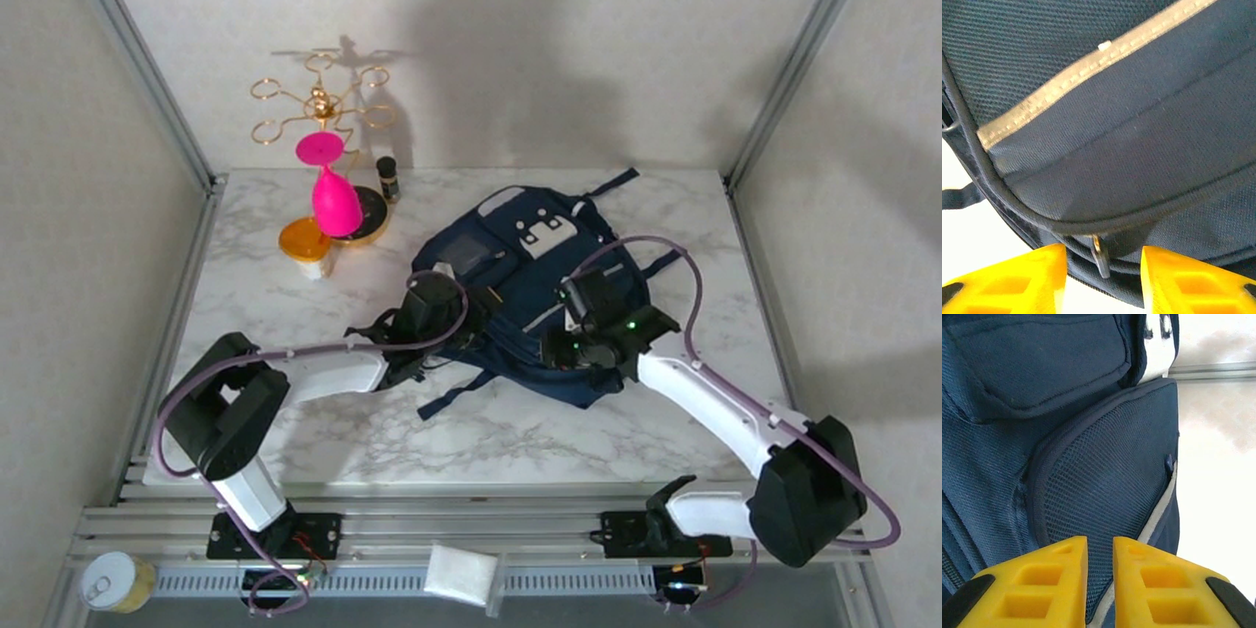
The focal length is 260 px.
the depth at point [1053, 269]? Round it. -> 0.07 metres.
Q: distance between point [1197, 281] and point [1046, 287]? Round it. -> About 0.04 metres, straight-line.
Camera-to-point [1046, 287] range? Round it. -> Close to 0.07 metres.
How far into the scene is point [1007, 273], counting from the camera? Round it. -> The camera is 0.07 metres from point [1007, 273].
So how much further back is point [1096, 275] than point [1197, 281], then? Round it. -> By about 0.04 metres.
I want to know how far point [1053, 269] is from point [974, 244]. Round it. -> 0.19 metres or so.
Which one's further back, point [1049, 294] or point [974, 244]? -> Point [974, 244] sits farther back.
